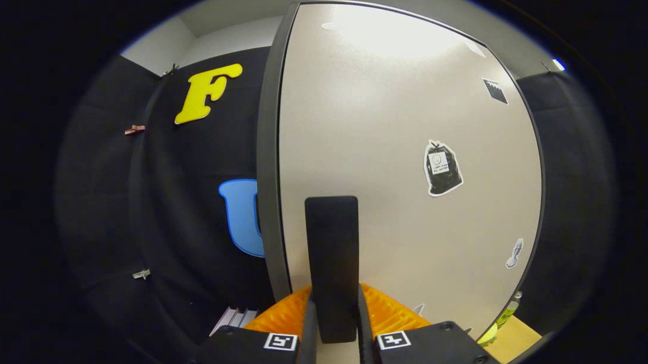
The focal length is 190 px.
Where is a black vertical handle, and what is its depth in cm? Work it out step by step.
Location: (331, 211)
Edges: (310, 270), (358, 269)
Apparent size = √((358 - 310)² + (270 - 269)²) = 48 px
Real size ≈ 2.9 cm
Distance from the camera = focal length × real size / apparent size = 190 × 2.9 / 48 = 11.5 cm
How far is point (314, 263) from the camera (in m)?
0.109
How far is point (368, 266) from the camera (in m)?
0.152
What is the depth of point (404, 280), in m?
0.158
